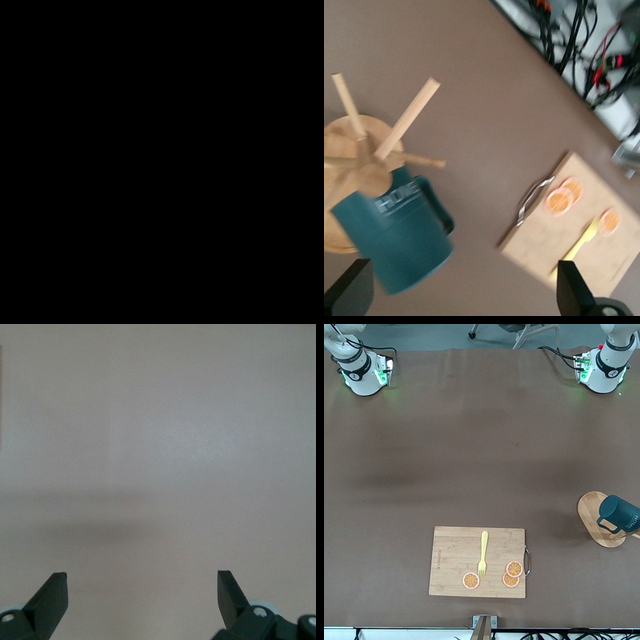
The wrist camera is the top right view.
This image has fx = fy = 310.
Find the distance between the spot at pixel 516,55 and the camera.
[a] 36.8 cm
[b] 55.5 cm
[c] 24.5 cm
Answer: b
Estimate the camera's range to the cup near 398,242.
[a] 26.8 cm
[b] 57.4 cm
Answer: a
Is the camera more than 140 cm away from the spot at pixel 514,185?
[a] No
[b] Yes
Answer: a
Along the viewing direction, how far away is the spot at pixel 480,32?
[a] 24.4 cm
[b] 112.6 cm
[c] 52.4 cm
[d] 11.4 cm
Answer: c
